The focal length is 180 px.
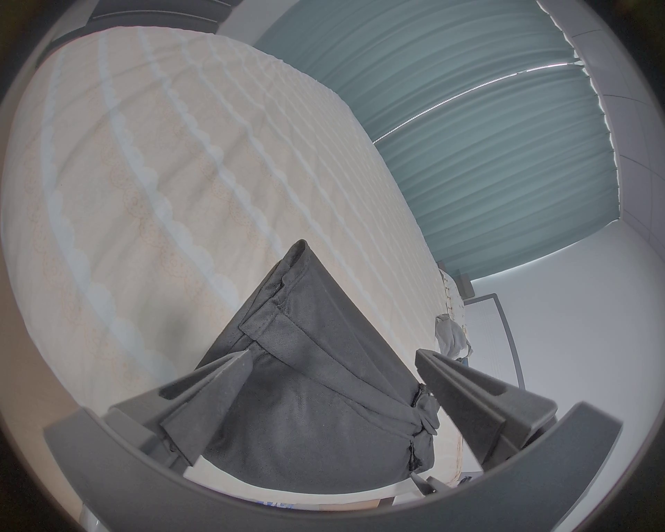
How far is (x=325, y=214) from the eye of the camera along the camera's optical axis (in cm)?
28.0

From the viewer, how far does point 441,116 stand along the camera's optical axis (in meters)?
1.02

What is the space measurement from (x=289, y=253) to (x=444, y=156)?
1671mm

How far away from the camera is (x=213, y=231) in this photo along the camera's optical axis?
136 millimetres

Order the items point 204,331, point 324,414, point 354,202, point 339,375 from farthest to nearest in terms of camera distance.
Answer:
point 354,202 → point 339,375 → point 324,414 → point 204,331

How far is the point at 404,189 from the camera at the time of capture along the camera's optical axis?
1.50 meters

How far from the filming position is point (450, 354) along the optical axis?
585mm

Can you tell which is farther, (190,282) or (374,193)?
(374,193)

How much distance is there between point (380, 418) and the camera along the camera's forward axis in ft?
0.72

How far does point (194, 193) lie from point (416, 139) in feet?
5.50

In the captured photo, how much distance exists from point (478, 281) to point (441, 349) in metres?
1.63

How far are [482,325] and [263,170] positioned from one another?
6.116 feet

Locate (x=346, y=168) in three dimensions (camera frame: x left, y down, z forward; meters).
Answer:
(-0.036, -0.252, 0.426)

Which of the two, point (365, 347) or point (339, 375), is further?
point (365, 347)

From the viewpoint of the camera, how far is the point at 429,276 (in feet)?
2.91

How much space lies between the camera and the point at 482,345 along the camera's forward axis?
1.11 meters

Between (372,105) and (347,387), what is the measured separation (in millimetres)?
1803

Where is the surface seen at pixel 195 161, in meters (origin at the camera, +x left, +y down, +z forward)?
(0.131, -0.101, 0.131)

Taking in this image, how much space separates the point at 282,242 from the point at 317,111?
0.50 meters

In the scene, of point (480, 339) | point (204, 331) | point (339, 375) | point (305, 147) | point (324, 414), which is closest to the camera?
point (204, 331)

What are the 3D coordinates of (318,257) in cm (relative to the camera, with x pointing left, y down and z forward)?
(1.8, -1.2, 23.5)

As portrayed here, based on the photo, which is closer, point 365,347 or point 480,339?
point 365,347

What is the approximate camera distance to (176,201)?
0.374 ft
